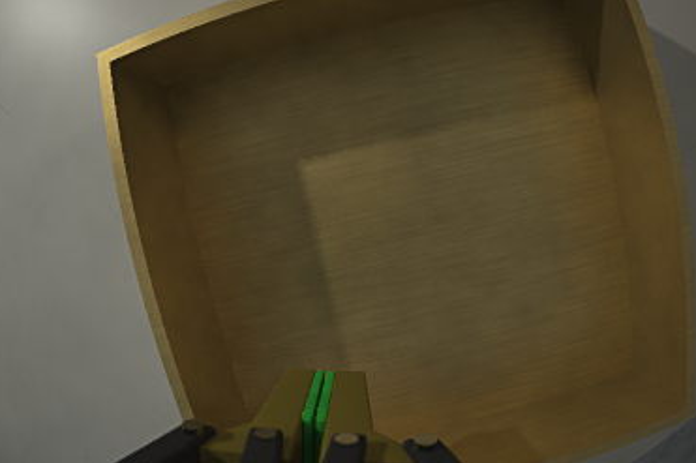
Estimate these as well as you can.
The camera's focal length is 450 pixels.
fingertip-to-tray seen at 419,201 distance: 0.083 meters
TCP line-up move for point 224,158: 0.045 meters left, then 0.077 meters up
approach-axis distance from the fingertips to point 224,158: 0.051 meters
